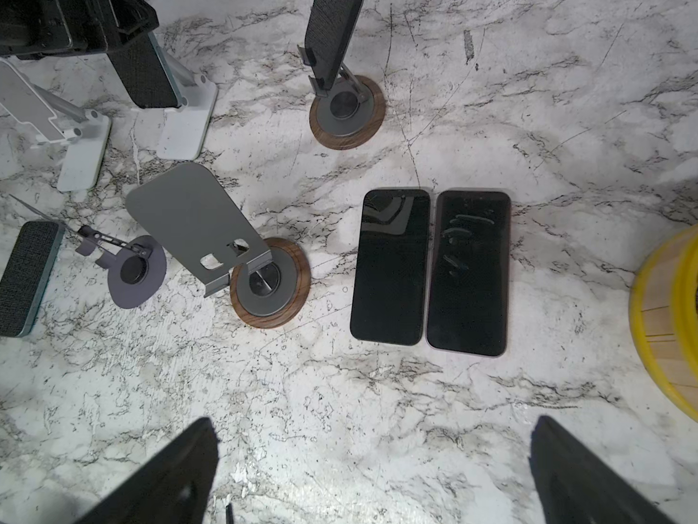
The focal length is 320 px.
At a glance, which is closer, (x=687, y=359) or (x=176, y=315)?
(x=687, y=359)

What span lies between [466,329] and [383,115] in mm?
245

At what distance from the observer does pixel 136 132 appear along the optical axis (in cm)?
49.5

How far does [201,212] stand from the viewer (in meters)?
0.267

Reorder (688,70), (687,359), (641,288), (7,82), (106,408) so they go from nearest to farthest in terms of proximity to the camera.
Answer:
(687,359) → (641,288) → (688,70) → (106,408) → (7,82)

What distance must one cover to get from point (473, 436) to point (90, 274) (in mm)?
497

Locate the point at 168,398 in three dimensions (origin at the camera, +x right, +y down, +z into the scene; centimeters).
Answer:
(-19.5, 13.9, 36.8)

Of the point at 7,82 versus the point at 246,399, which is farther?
the point at 7,82

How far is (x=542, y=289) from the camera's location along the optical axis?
0.283m

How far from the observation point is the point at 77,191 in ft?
1.634

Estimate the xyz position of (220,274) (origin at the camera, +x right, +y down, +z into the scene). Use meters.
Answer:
(-0.117, 0.011, 0.306)

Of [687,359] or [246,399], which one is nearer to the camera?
[687,359]

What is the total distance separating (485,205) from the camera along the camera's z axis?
0.307 meters

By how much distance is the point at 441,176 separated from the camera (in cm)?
34.1

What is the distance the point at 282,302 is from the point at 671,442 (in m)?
0.348

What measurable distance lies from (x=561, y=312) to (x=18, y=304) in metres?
0.651

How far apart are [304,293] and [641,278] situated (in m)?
0.310

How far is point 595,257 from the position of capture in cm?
27.6

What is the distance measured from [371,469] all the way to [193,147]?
0.420 metres

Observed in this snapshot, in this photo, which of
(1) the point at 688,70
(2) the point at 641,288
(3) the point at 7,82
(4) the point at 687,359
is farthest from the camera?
(3) the point at 7,82

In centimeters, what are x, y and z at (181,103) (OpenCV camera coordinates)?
(-20.3, -18.2, 40.8)

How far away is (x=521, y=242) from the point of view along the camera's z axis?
299mm

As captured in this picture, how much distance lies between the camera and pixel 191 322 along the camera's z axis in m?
0.384
